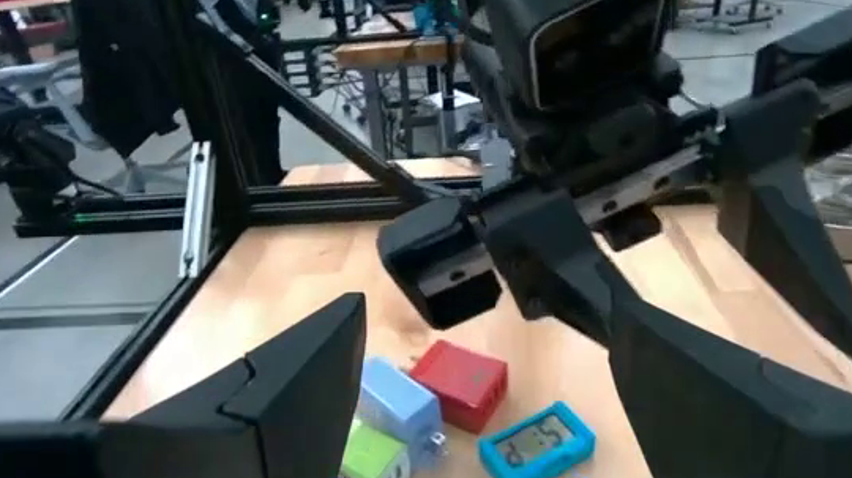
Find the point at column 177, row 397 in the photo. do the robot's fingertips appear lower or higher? higher
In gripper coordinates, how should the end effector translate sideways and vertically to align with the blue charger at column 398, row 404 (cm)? 4 cm to the left, then 14 cm down
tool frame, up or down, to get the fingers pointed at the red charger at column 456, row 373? down
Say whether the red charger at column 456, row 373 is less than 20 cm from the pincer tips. no
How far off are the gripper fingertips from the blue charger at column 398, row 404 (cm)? approx. 21 cm
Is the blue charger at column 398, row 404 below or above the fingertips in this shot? below
